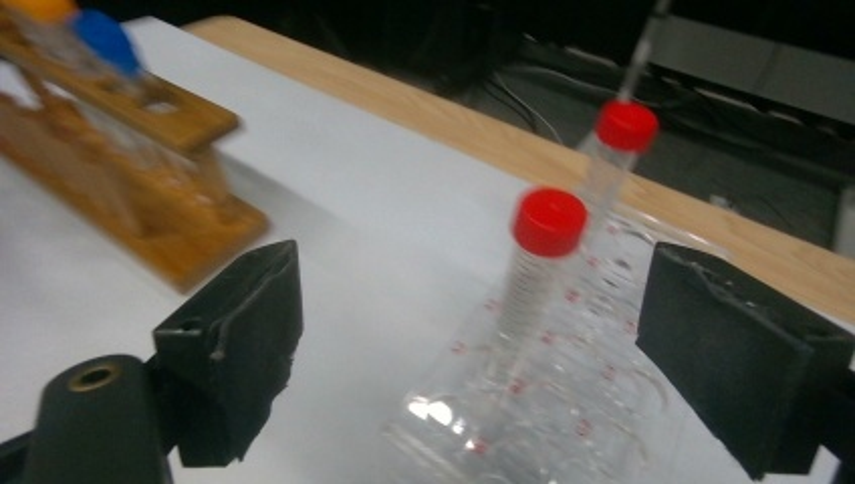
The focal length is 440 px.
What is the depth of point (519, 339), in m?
0.163
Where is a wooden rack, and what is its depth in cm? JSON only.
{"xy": [113, 148], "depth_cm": 31.2}
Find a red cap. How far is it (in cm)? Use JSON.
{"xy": [551, 210], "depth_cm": 12.6}
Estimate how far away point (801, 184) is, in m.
1.422
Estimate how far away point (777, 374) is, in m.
0.060
